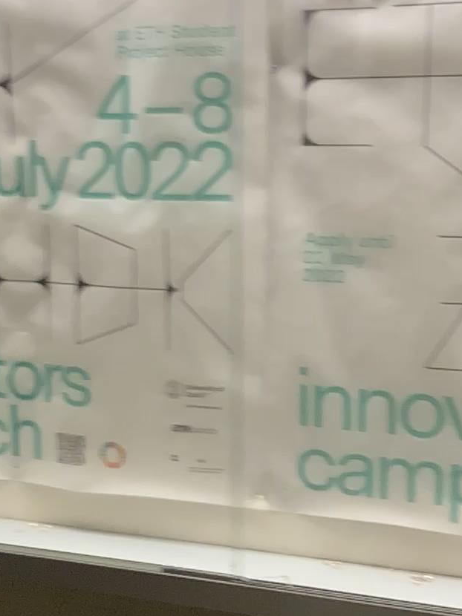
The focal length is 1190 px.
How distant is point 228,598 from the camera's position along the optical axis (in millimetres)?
1959

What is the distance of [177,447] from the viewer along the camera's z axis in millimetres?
2014

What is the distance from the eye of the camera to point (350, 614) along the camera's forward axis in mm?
1913

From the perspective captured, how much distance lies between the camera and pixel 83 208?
1.99 m

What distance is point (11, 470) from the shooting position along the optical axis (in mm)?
2124

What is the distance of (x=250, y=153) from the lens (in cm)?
189

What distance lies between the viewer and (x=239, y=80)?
1872 millimetres

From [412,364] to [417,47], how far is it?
482mm

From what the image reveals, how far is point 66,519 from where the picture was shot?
6.91 ft

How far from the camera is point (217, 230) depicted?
1.92 metres

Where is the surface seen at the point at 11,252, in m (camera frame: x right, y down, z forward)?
(-0.38, -0.10, 2.04)

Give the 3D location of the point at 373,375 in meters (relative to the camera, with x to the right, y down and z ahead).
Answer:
(0.22, 0.11, 1.89)

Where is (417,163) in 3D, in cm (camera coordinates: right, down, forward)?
(28, -22, 181)
